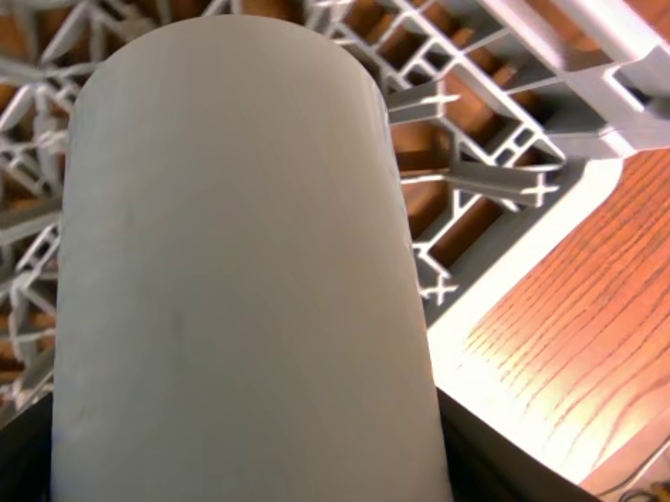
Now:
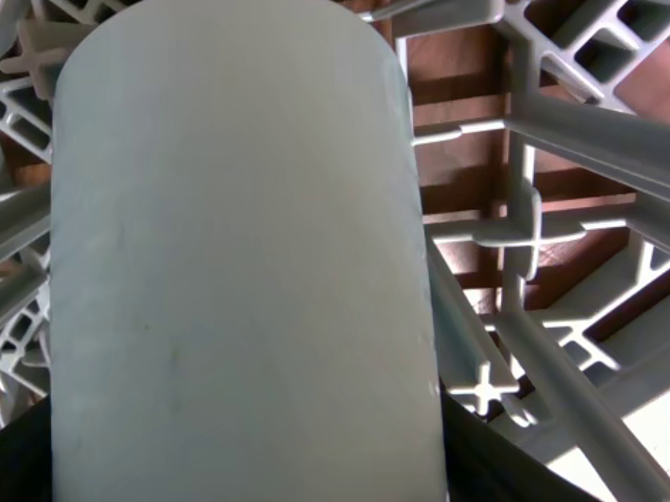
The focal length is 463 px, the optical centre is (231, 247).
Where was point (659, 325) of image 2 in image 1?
[473, 247]
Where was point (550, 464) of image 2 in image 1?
on the gripper
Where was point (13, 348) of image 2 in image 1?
[32, 269]
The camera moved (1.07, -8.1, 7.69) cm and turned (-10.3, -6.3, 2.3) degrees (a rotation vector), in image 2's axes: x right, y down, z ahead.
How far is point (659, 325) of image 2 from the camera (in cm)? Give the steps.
In image 1: (473, 247)
Lens distortion: small
Corrected for the turn = (473, 247) rotated by (10.3, 6.3, -2.3) degrees = (546, 148)
Parallax in y = 148 - 325 = -177 px
Pixels from centre = 148 - 247 = -99 px
Depth = (focal length * move down - pixels from centre * move ahead) / parallax = (463 * (-8.1) - (-99) * 7.69) / (-177) = (-3750.3 - (-761.31)) / (-177) = -2988.99 / (-177) = 16.9 cm
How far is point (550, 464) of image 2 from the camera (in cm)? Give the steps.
In image 1: it moves with the camera, so can't triangulate
Estimated depth ~ 6.1 cm
